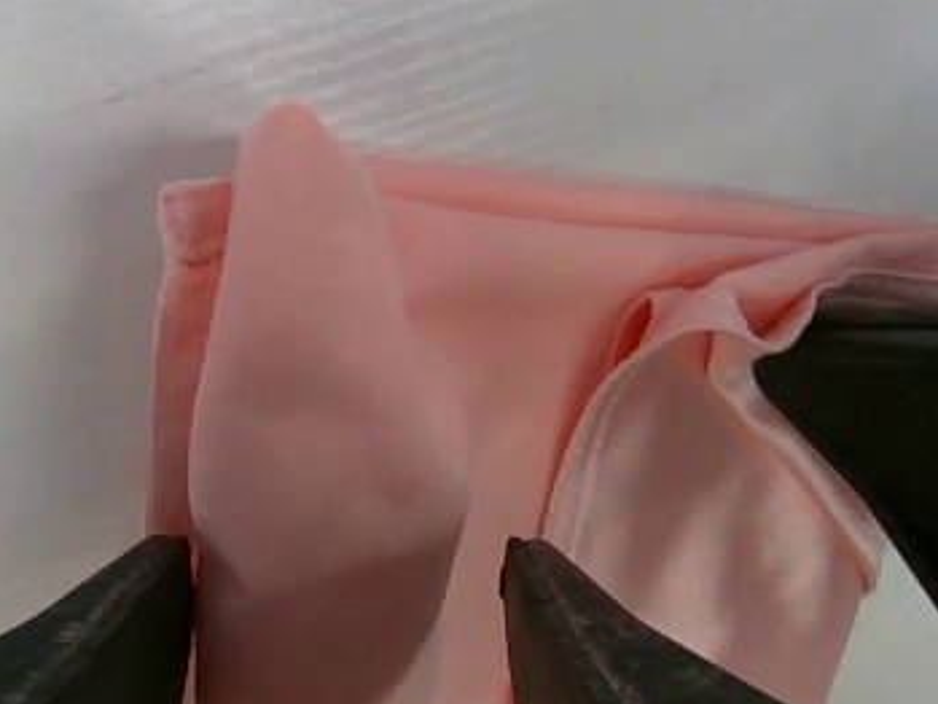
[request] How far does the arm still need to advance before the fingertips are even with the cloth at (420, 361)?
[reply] 35 mm.
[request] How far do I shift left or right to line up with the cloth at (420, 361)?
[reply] Right by 11 mm.
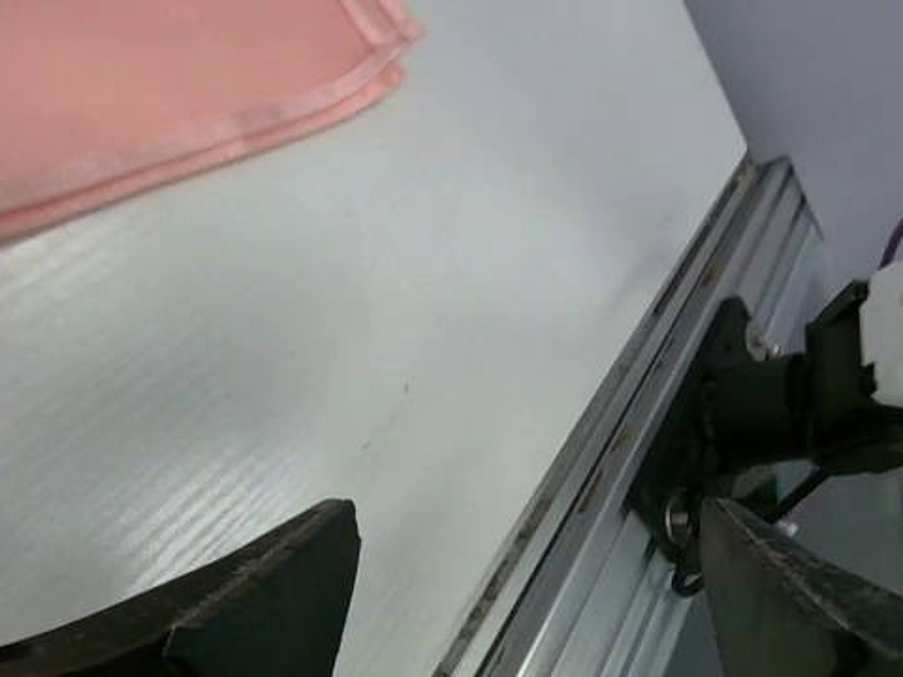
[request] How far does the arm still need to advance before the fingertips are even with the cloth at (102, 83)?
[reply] 136 mm.
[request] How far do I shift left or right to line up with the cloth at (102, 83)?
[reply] Left by 129 mm.
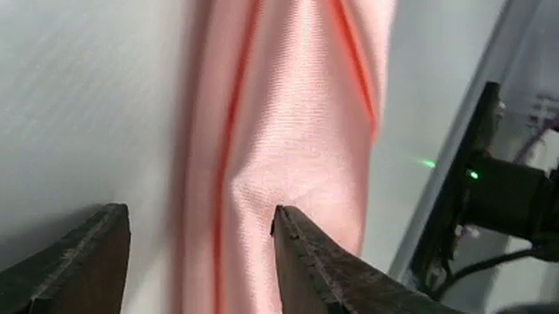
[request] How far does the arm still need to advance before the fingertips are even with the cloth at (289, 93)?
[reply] 27 mm.
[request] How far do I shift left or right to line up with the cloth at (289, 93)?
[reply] Right by 25 mm.
